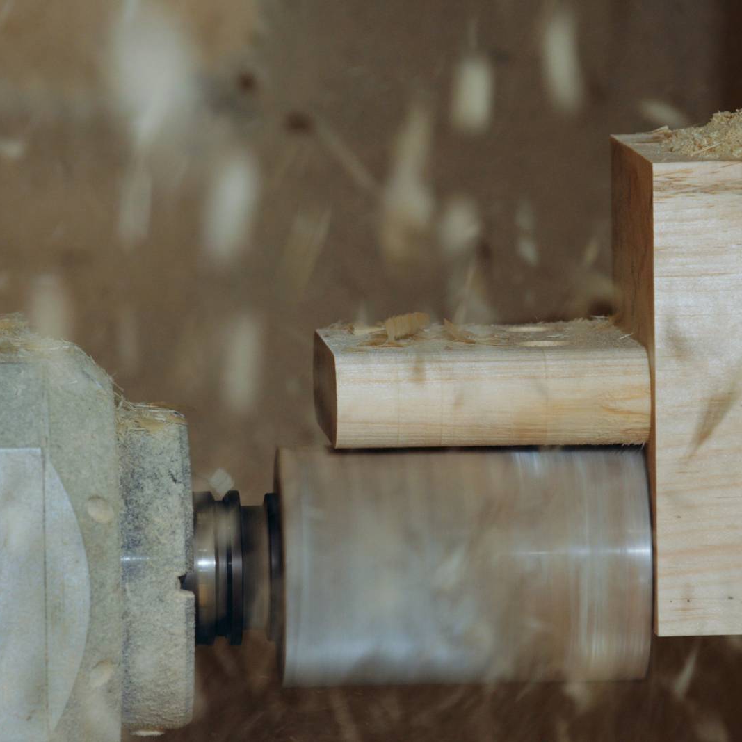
Input: For this image, determine the depth of the surface at column 234, row 617. Roughly is fine.
Output: 52 cm
Input: Where along the depth axis is the pale wood block near column 482, row 386, counting from the camera? Roughly is fine.
Output: 50 cm
Input: I'm wondering how far the pale wood block near column 482, row 386 is from the surface at column 472, row 584. Roughly is fine.
Output: 6 cm
Input: distance camera the surface at column 21, row 391
Roughly is fine.
Output: 48 cm
